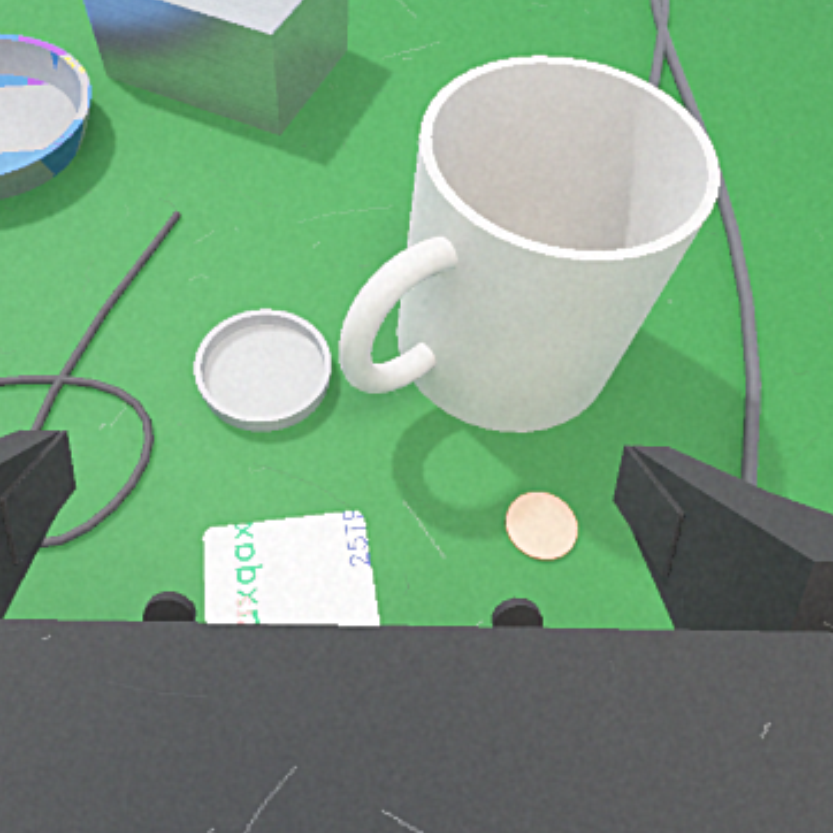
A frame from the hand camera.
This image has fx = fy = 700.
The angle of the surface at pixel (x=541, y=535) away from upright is 90°.
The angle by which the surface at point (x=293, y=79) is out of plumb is 0°.
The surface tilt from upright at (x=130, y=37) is 0°.
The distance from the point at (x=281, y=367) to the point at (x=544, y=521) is 11.3 cm.
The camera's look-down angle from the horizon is 59°.
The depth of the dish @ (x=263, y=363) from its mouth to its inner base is 0.6 cm.
